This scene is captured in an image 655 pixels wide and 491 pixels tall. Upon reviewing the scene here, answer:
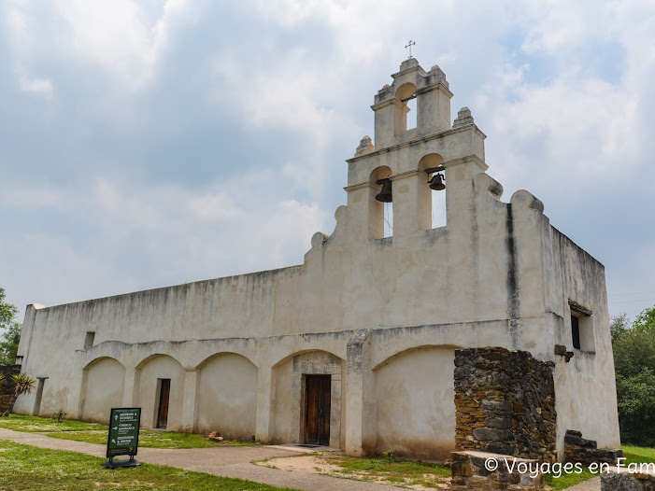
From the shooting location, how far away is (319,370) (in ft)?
44.7

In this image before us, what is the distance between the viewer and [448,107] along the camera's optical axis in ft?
44.8

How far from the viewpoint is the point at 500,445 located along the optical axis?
8.69 metres

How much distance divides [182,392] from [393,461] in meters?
8.22

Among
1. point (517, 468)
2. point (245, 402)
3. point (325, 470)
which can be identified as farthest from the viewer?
point (245, 402)

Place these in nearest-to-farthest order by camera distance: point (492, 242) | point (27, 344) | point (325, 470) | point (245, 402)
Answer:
point (325, 470) → point (492, 242) → point (245, 402) → point (27, 344)

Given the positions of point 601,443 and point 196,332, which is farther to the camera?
point 196,332

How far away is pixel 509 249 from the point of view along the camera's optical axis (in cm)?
1139

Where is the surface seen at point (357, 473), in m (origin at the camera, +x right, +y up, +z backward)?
(0.54, -4.14, -9.55)

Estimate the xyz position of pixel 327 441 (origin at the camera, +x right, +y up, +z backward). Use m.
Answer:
(0.00, -4.97, -13.38)

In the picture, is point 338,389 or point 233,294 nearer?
point 338,389

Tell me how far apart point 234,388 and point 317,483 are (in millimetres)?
7687

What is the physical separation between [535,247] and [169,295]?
1262cm

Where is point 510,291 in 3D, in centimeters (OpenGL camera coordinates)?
(388, -98, -1117)

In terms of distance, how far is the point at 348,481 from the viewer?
343 inches

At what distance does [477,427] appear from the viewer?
906 cm

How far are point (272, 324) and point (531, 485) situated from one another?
9381mm

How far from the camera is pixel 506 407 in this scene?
29.1 ft

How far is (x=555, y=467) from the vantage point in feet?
32.4

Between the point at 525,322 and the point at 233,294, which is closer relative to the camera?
the point at 525,322

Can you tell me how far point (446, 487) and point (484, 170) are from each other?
734 cm

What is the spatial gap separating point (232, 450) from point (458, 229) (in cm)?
742

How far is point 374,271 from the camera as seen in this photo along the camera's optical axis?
13.4 m
